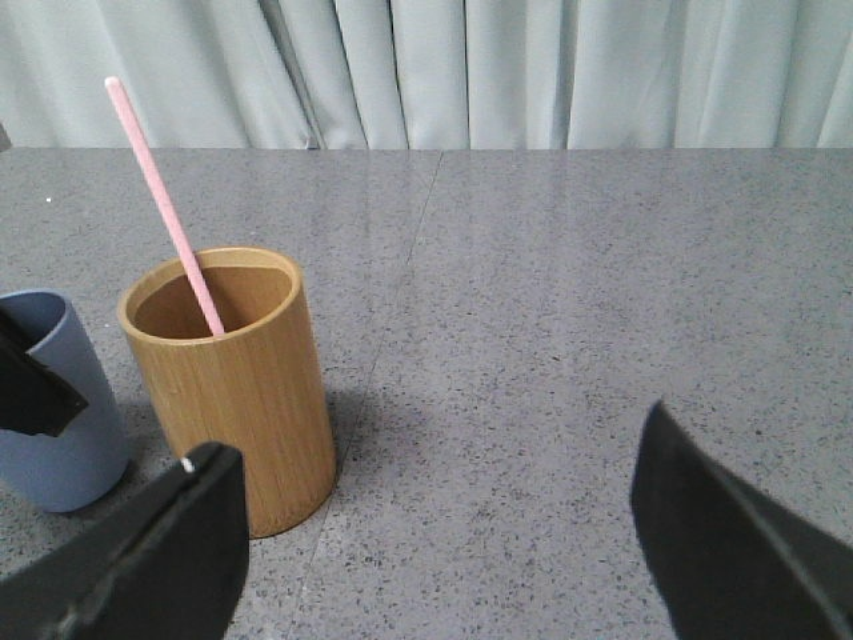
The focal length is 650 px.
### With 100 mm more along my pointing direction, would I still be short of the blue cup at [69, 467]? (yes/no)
yes

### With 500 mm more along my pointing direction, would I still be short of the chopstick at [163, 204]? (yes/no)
no

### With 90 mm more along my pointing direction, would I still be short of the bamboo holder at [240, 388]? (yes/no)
yes

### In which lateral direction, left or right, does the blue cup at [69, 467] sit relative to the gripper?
left

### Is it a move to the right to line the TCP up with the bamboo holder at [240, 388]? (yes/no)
no

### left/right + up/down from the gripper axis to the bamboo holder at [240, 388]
84 mm to the left, then 65 mm down

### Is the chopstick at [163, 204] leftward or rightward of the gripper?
left

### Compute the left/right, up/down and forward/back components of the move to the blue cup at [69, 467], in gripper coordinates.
184 mm to the left, then 126 mm down, then 189 mm forward

